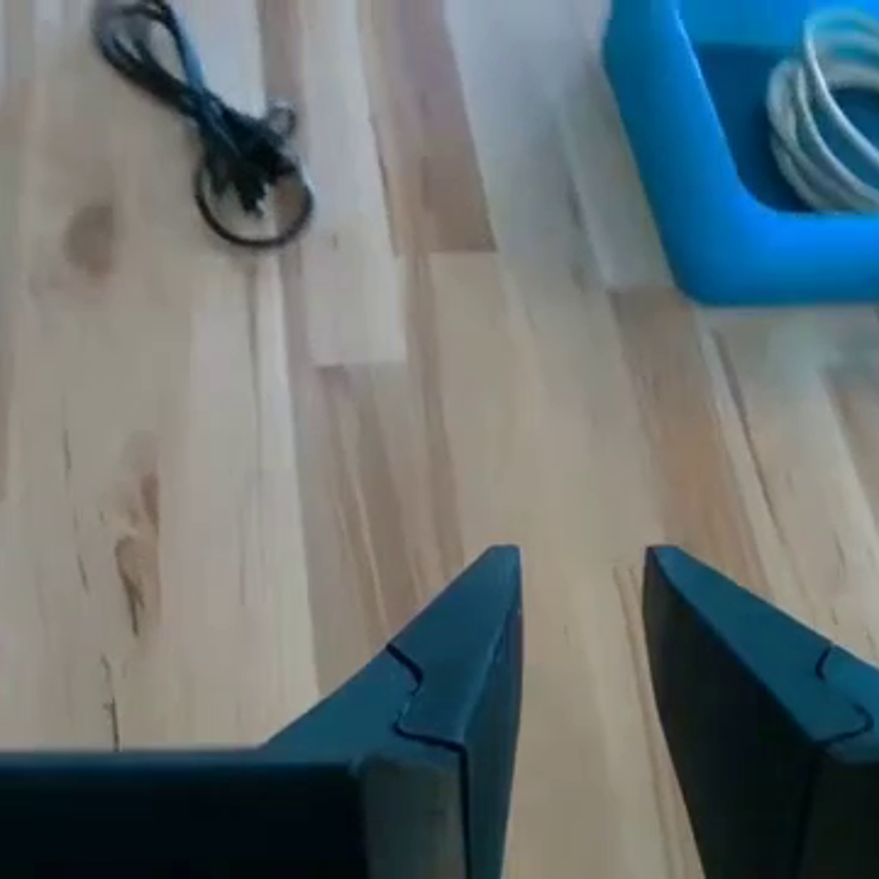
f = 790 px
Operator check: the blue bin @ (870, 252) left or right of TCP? right
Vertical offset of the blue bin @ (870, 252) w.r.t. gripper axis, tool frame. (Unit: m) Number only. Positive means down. -0.015
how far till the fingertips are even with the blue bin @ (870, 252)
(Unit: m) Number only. 0.228
